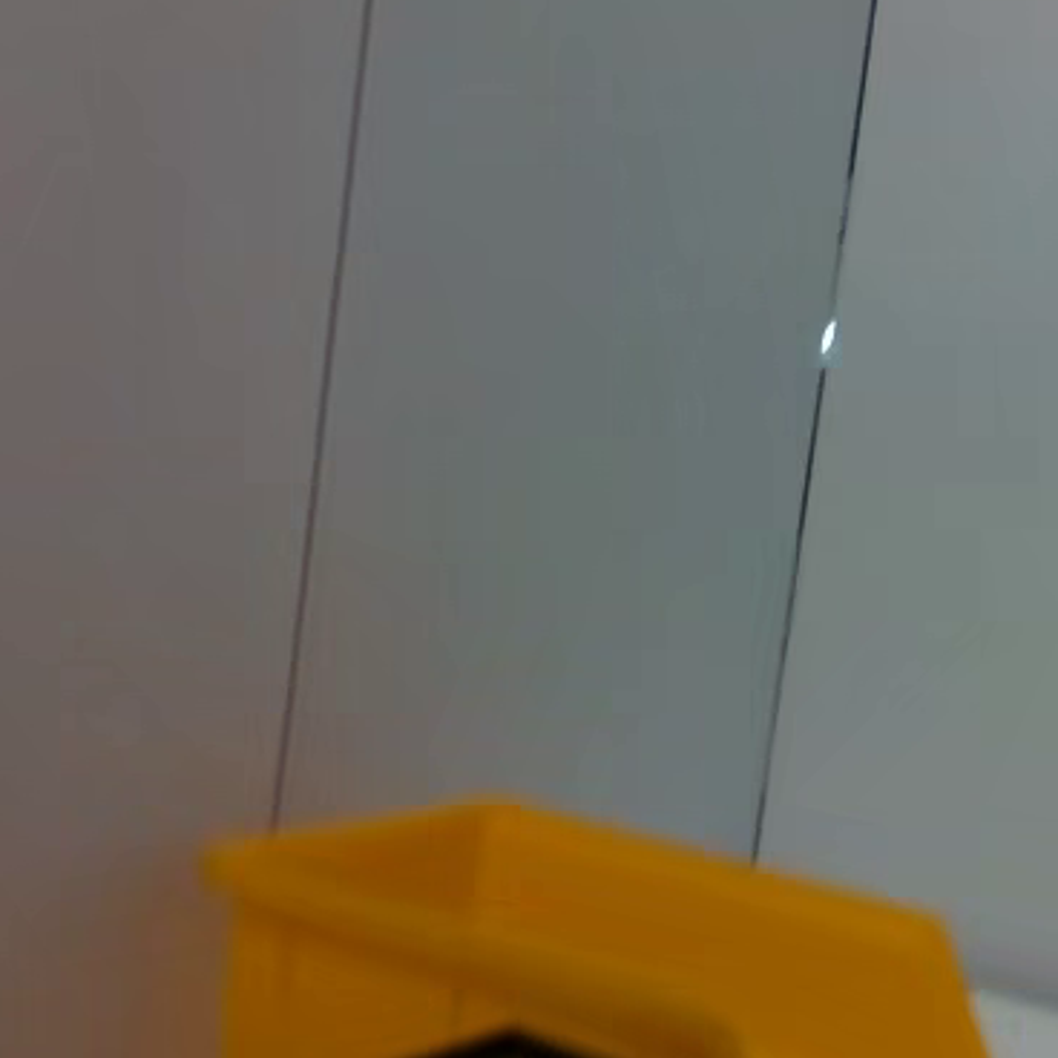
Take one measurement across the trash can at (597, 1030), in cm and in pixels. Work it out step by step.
Actual span ≈ 23.3 cm
Edges: (225, 1017), (981, 1045)
Span in pixels = √((981 − 225)² + (1045 − 1017)²) = 757 px
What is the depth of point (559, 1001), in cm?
47.1
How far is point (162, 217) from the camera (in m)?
0.519
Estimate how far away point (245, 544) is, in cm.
57.2
